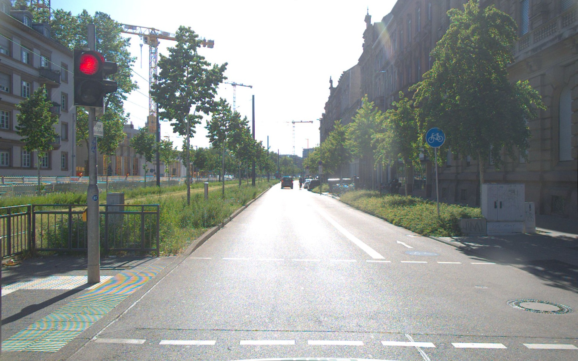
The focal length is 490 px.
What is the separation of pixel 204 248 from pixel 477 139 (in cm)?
904

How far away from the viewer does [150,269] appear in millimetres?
8037

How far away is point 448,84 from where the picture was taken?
16.6m

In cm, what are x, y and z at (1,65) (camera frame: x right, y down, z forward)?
(-2556, -934, 4253)

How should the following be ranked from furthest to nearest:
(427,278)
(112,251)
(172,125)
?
(172,125) → (112,251) → (427,278)

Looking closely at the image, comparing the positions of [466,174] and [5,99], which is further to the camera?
[5,99]

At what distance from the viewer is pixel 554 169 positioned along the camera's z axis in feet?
63.9

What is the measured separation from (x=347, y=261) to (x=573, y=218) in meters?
11.8

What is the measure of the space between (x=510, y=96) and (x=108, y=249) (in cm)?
1209

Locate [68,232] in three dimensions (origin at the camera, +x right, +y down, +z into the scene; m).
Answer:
(-4.46, 1.04, 9.64)

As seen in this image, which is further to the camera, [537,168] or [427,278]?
[537,168]

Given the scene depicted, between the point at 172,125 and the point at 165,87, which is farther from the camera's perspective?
the point at 172,125

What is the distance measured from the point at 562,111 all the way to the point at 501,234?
27.2ft

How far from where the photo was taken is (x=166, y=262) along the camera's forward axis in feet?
28.7

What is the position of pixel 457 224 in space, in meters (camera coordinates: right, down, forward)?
(4.90, 1.34, 14.53)

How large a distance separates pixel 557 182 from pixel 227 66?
13.5 meters

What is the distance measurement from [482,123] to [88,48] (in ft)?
37.7

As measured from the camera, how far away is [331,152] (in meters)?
57.0

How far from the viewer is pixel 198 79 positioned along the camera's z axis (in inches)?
636

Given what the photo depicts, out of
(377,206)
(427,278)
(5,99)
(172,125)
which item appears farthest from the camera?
(5,99)

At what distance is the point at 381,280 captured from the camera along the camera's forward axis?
25.2 ft

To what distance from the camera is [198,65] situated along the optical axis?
633 inches

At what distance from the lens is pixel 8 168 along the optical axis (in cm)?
4349
